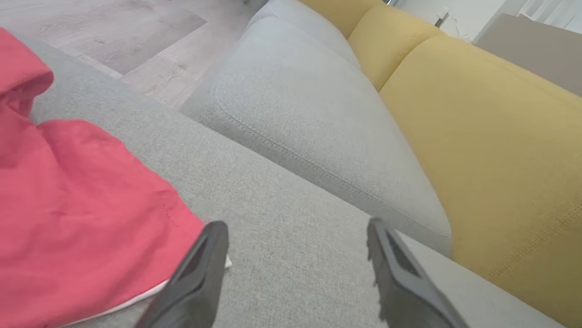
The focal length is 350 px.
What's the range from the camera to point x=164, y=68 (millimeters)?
1380 millimeters
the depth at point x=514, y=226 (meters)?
0.637 meters
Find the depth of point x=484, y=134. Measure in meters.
0.839 meters
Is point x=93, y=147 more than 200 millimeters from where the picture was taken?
Yes
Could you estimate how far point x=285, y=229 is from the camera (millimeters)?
303 millimeters
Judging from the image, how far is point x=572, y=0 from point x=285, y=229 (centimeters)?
197.3 centimeters
